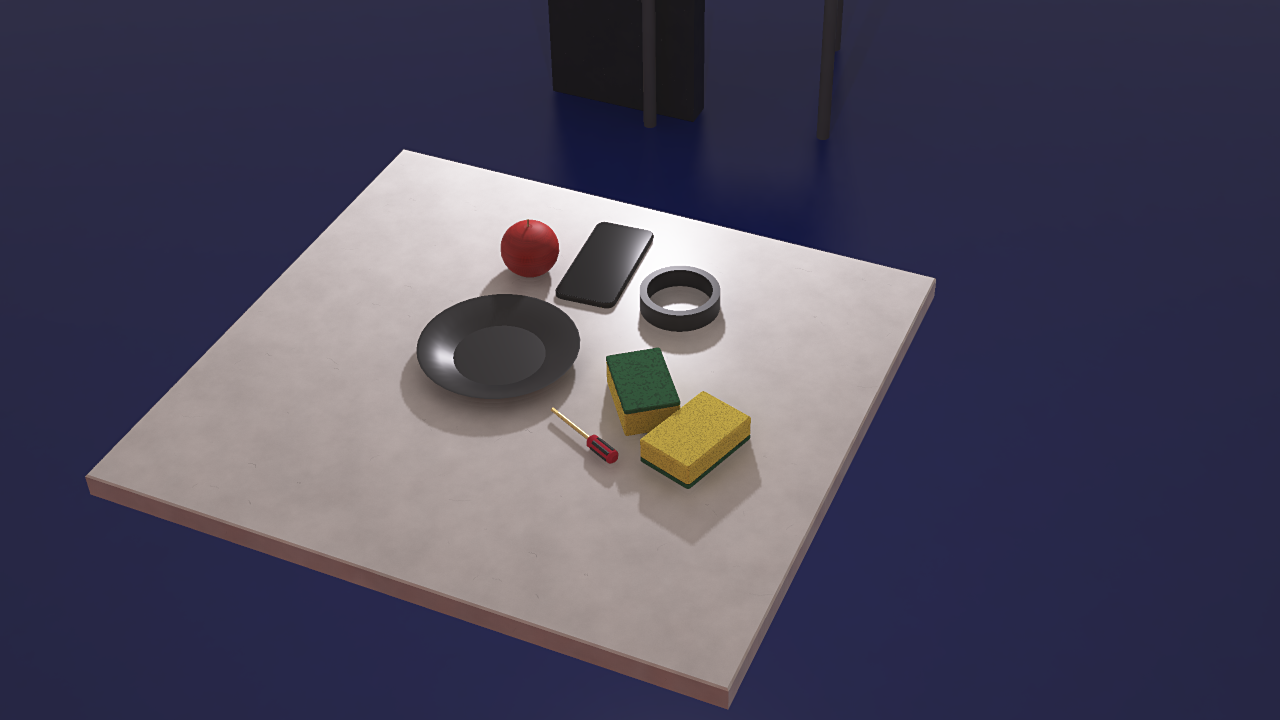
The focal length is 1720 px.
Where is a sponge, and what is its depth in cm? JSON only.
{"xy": [641, 389], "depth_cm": 182.4}
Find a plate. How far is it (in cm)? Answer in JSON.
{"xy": [498, 346], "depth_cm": 193.5}
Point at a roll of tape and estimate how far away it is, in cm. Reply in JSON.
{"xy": [675, 316], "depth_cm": 194.2}
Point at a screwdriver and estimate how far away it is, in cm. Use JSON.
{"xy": [593, 441], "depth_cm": 179.6}
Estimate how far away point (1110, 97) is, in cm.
385.0
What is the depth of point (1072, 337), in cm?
321.3
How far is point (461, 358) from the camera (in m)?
1.920
